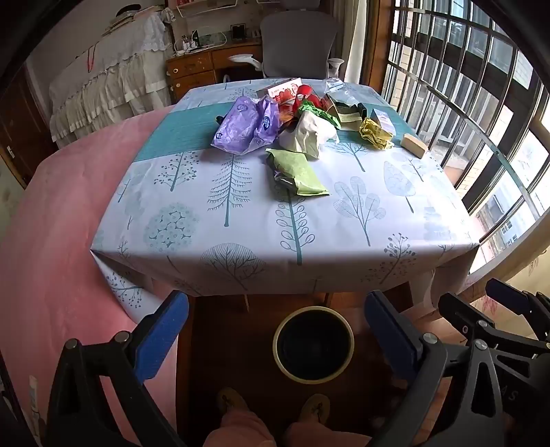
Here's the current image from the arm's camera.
(1) For the point at (320,353) and the green packet at pixel (298,172), whose distance to the camera is larger?
Solution: The point at (320,353)
(2) Can the camera see the bin right now? Answer yes or no.
Solution: Yes
(3) Depth to the point at (375,128), please.
Solution: 32.0 cm
